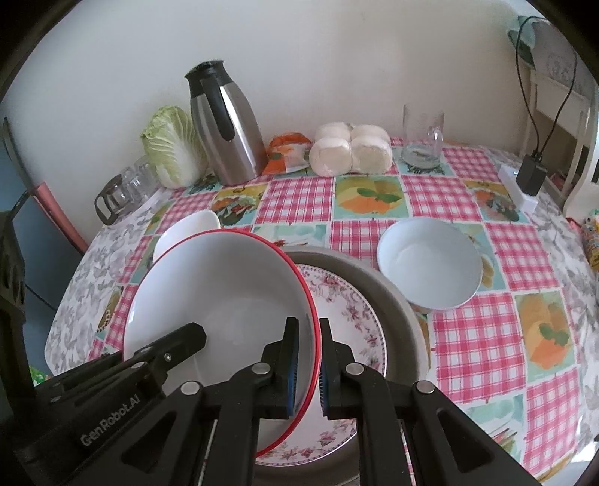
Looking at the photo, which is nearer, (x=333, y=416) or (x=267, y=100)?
(x=333, y=416)

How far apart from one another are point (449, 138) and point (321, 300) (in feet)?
1.868

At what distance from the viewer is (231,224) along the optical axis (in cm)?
37.3

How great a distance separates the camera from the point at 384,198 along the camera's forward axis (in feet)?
1.097

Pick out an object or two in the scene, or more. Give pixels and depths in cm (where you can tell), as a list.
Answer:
- steel thermos jug [224,127]: 31.7 cm
- grey metal pan [401,302]: 17.2 cm
- round white bowl [431,261]: 22.6 cm
- glass mug [423,138]
- squarish white bowl [187,228]: 31.6 cm
- white block [528,202]

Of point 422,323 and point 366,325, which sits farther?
point 422,323

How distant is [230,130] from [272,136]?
0.249 metres

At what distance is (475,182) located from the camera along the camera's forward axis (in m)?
0.328

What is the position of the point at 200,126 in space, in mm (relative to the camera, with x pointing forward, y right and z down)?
(361, -204, -271)

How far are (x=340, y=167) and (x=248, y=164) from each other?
0.622ft

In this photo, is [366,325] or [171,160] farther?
[171,160]

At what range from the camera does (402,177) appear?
365mm

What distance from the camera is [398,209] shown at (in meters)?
0.317

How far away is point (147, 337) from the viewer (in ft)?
0.362

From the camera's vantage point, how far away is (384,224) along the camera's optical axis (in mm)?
308

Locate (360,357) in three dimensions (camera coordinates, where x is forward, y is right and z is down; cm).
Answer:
(17.3, 4.6, 7.7)

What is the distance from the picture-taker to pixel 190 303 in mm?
139

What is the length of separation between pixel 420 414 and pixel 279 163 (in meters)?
0.436
